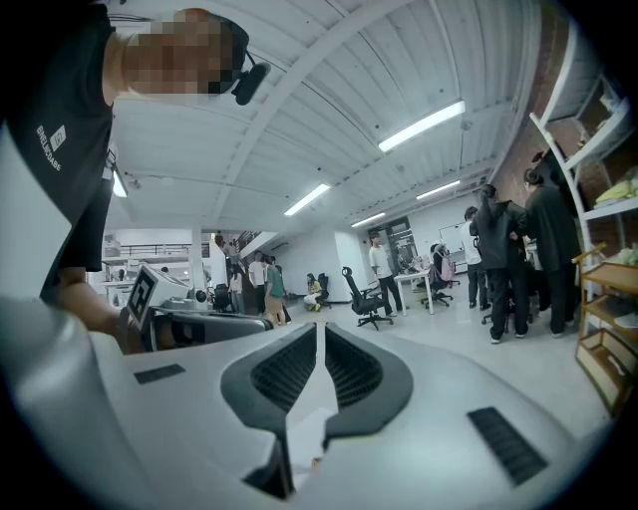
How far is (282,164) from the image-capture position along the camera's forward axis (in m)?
2.22

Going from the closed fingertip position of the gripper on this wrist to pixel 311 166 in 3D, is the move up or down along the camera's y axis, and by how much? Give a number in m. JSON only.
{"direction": "up", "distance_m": 1.540}

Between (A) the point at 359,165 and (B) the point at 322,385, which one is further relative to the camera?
(A) the point at 359,165

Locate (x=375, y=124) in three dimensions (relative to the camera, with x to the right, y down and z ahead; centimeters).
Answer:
(77.2, -177.2, 162.6)

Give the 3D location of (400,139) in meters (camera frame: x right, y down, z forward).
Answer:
(1.028, -1.428, 1.507)

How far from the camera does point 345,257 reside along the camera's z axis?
4.82 meters

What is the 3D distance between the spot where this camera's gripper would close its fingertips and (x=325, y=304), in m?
4.97

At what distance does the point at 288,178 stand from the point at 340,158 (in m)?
1.01

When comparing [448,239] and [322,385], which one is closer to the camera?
[322,385]

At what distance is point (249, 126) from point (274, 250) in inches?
197.62

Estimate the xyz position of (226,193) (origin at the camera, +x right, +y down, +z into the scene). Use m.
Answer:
(-1.638, -1.031, 2.307)

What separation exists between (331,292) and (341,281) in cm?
54.7

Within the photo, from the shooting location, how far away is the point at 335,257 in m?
4.71

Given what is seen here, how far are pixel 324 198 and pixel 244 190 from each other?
6.141 ft

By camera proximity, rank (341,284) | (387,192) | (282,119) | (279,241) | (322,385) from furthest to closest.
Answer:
(279,241), (341,284), (387,192), (282,119), (322,385)

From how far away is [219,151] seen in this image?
161.4 centimetres

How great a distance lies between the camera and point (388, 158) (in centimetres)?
235.1

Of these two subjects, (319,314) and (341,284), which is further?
(341,284)

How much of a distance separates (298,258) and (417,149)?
4826 millimetres

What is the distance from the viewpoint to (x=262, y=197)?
3.02m

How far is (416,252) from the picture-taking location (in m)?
4.65

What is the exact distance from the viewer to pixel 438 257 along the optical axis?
7.687 ft

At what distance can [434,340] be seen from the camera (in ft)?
4.65

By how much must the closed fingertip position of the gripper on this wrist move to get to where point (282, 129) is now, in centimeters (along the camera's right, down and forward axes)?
(-46.5, -161.9, 147.3)

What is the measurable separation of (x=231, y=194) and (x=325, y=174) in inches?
74.71

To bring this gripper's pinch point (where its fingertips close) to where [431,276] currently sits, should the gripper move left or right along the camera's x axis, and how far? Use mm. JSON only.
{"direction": "right", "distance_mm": 2104}

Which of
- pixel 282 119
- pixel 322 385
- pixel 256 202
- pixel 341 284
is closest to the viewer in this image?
pixel 322 385
